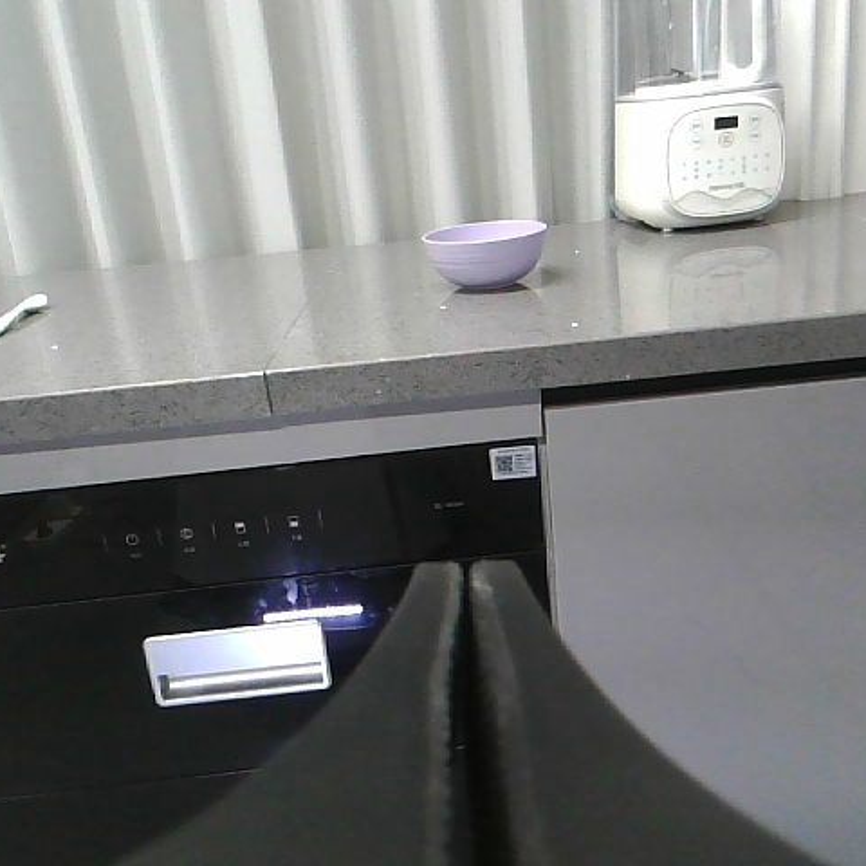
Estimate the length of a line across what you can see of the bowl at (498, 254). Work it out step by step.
Real size ≈ 11.7 cm
Edges: (428, 254), (540, 254)
Size in the image = 540 − 428 = 112 px
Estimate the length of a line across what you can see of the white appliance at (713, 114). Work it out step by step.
Real size ≈ 20.9 cm
Edges: (616, 114), (782, 114)
Size in the image = 782 − 616 = 166 px
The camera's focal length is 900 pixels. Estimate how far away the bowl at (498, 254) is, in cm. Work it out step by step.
Depth = focal length × real size / size in the image = 900 × 11.7 / 112 = 94.0 cm
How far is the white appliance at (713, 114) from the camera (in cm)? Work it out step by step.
Depth = focal length × real size / size in the image = 900 × 20.9 / 166 = 113.3 cm
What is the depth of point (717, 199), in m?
1.140
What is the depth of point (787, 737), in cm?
90.9
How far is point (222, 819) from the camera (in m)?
0.063
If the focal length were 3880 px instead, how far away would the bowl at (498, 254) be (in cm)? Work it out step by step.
Depth = focal length × real size / size in the image = 3880 × 11.7 / 112 = 405.3 cm
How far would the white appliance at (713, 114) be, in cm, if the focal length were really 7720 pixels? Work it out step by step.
Depth = focal length × real size / size in the image = 7720 × 20.9 / 166 = 972.0 cm
